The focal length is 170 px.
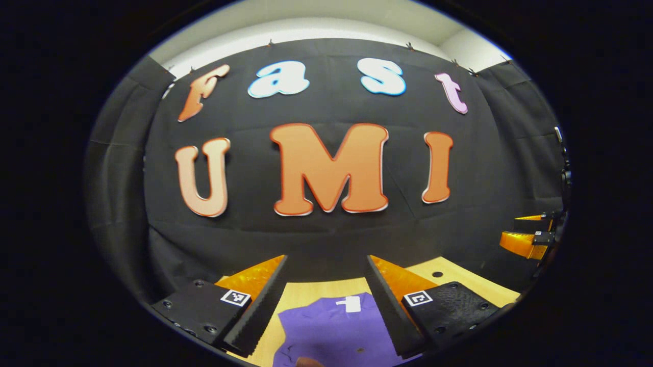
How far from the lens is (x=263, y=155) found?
499mm

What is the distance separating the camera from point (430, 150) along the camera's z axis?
0.509 meters

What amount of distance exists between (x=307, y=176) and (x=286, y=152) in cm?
11.0

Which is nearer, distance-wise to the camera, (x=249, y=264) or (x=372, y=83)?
(x=372, y=83)

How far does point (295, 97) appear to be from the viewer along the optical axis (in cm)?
48.4

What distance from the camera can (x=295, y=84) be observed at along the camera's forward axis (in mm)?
478

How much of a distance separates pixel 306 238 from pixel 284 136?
0.401 m

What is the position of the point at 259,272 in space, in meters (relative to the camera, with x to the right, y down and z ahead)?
(-0.050, 0.072, 0.099)

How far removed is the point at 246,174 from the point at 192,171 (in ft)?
0.932

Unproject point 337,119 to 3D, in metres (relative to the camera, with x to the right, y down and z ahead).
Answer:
(0.039, -0.253, 0.491)

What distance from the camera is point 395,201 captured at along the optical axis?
1.745ft

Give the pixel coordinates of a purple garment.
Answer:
(331, 334)

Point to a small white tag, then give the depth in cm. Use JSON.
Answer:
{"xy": [351, 304], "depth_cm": 46.5}

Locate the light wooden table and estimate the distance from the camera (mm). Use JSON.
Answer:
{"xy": [448, 278], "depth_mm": 488}

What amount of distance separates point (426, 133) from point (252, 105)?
2.169 ft

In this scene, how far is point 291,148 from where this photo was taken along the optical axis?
0.491 meters

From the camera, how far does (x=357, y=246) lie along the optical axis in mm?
566

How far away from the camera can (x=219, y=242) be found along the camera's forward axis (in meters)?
0.555

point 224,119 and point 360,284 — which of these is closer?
point 224,119
